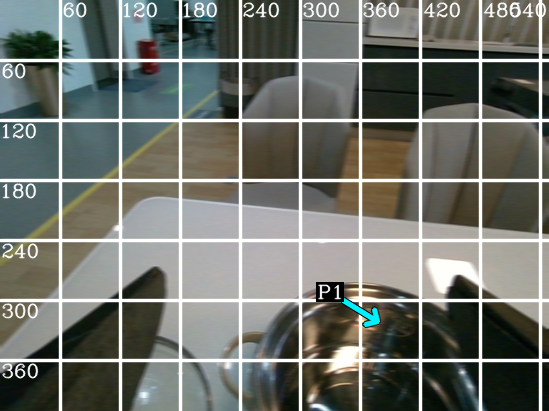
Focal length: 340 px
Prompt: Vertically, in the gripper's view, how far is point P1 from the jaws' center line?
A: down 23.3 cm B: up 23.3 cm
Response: A

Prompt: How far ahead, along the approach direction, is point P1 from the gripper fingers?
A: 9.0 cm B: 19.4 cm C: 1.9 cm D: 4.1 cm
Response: B

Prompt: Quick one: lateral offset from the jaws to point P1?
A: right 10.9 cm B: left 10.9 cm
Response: A

